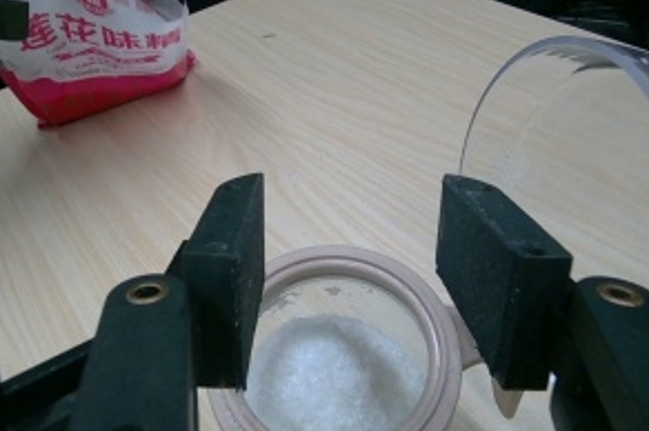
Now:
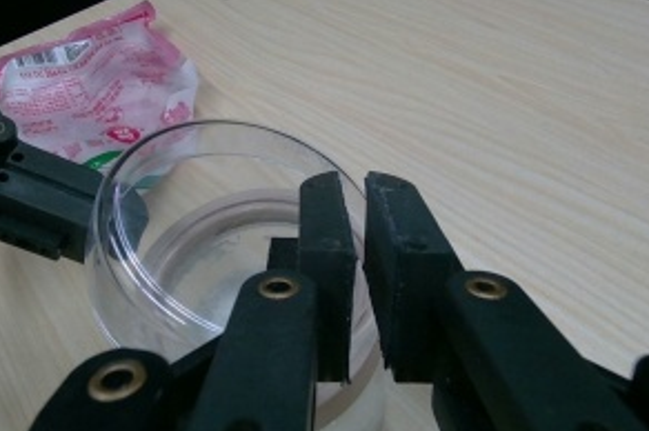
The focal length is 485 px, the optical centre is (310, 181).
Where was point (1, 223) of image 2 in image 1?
moved
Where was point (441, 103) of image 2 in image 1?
[474, 152]
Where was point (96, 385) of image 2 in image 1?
on the gripper
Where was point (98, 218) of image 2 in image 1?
moved
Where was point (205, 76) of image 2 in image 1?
[244, 113]
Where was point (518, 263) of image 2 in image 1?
hidden
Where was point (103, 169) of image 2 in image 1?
hidden
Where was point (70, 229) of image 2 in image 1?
moved
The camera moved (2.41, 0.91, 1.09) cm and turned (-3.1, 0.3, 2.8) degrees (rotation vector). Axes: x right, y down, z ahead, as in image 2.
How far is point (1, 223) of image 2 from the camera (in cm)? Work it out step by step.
Same point in image 1: it moved, so can't triangulate
Depth: about 12.4 cm
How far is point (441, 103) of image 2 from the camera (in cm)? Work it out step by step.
Same point in image 1: (474, 152)
Lens distortion: small
Without the rotation = (474, 152) rotated by (3.1, -0.3, -2.8) degrees = (470, 118)
Parallax in x = 470 - 441 = 29 px
Pixels from centre = 470 - 310 = 160 px
Depth = (focal length * move right - pixels from centre * move ahead) / parallax = (485 * 2.41 - 160 * 1.09) / 29 = (1168.85 - 174.4) / 29 = 994.45 / 29 = 34.3 cm
